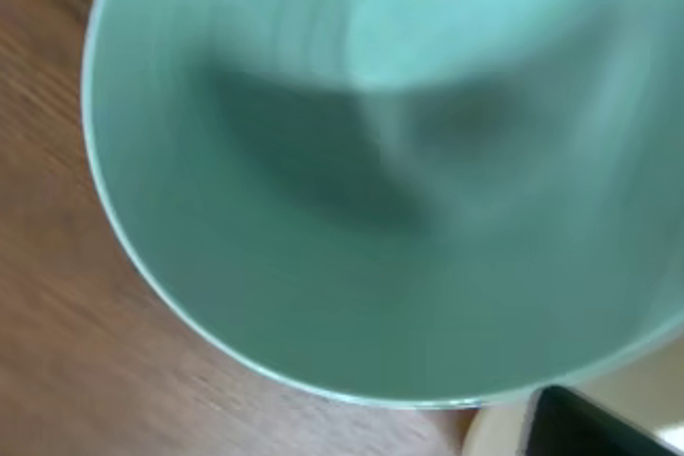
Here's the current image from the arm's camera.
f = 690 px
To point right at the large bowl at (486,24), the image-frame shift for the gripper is up.
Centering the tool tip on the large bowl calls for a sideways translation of 5.3 cm right.
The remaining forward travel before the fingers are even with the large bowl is 7.8 cm.
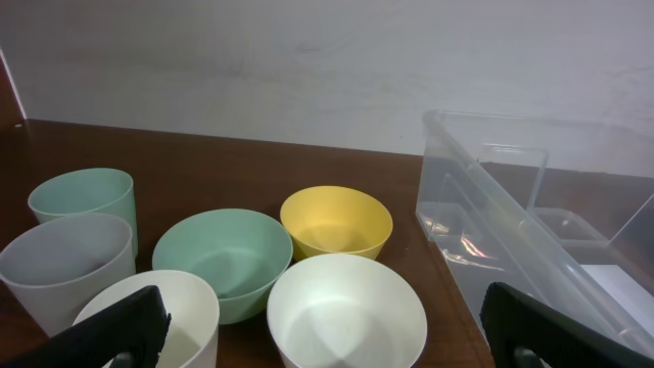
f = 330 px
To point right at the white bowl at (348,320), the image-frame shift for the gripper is down.
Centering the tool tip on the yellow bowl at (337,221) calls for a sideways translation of 1.2 cm right.
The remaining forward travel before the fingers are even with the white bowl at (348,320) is 13.5 cm.
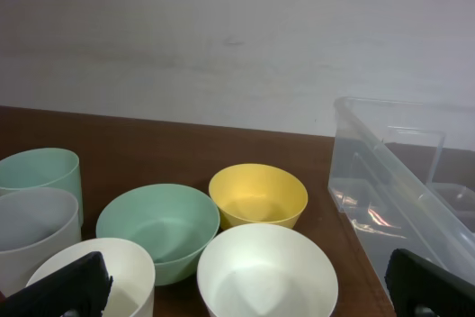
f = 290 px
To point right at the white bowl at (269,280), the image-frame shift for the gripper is down.
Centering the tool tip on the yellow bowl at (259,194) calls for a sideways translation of 1.2 cm right.
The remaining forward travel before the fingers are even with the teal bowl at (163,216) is 21.3 cm.
